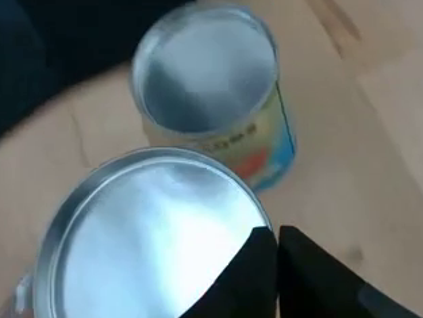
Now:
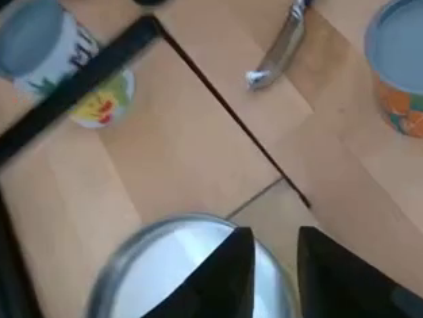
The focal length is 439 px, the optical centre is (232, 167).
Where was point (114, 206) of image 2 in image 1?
out of view
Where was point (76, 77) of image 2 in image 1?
out of view
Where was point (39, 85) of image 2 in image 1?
out of view
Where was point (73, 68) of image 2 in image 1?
out of view
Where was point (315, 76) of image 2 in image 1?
out of view
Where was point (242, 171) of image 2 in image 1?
out of view
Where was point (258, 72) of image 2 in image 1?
out of view
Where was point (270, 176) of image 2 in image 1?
out of view
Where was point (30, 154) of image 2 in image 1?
out of view
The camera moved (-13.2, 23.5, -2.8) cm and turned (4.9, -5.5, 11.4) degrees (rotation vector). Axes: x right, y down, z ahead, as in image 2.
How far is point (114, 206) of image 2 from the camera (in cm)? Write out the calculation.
Match in image 1: out of view, so can't triangulate
Depth by eye: about 32.1 cm
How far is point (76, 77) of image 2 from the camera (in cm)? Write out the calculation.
Match in image 1: out of view, so can't triangulate
Depth by eye: about 30.0 cm
